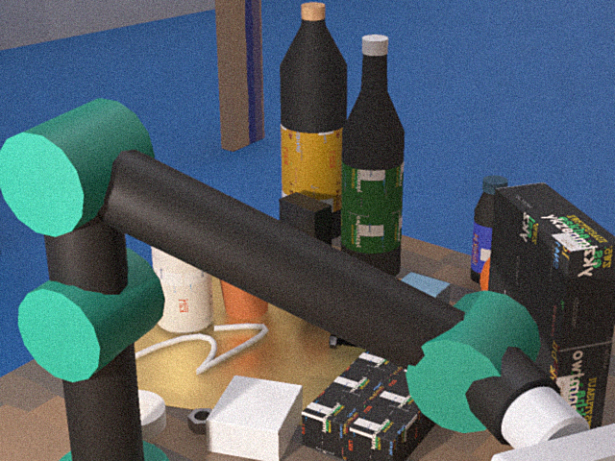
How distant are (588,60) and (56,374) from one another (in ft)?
12.51

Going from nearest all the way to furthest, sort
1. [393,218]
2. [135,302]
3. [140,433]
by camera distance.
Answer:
[135,302]
[140,433]
[393,218]

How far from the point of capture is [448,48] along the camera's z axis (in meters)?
4.52

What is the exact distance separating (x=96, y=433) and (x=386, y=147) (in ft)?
1.75

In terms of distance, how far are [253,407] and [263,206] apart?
2033 mm

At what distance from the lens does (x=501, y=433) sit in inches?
32.18

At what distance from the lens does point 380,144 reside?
1275 mm

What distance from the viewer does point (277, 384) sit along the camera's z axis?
1078mm

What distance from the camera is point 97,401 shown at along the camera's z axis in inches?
35.12

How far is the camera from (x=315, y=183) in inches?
56.10

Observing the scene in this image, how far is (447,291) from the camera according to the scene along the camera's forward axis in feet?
4.13

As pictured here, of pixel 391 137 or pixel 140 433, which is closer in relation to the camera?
pixel 140 433

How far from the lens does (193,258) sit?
82.8cm

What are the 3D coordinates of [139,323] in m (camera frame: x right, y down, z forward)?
(-0.137, 0.076, 0.883)

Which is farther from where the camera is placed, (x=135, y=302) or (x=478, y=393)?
(x=135, y=302)

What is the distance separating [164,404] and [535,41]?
12.558ft

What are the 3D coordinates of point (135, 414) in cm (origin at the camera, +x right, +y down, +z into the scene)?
(-14.7, 15.7, 92.1)
